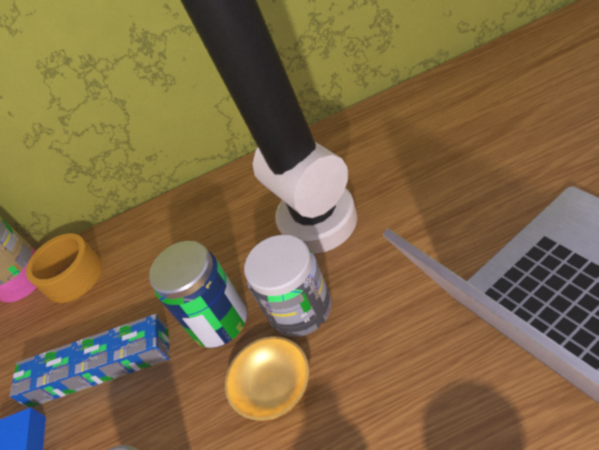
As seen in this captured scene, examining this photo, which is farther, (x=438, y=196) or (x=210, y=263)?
(x=438, y=196)

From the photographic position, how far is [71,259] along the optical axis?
0.82m

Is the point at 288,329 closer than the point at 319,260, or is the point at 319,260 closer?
the point at 288,329

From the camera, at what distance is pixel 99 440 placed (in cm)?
60.7

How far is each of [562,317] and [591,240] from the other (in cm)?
10.8

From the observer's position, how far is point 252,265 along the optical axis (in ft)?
1.90

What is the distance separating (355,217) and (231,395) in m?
0.28

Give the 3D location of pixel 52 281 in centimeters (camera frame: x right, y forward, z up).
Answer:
(-34.6, 73.4, -7.9)

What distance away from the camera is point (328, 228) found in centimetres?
67.7

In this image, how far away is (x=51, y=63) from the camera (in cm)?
69.1

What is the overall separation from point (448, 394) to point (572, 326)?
0.14 metres

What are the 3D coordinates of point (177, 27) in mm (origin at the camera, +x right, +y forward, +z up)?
(-167, 717, 270)

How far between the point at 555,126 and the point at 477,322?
13.19 inches

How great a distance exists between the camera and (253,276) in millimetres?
570

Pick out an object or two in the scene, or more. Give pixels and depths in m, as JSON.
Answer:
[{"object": "jar", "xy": [288, 285], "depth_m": 0.552}, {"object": "box", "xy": [91, 361], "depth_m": 0.637}]

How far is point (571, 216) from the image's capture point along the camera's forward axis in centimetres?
61.8

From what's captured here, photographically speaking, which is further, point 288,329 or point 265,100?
point 288,329

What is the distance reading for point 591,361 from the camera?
19.86 inches
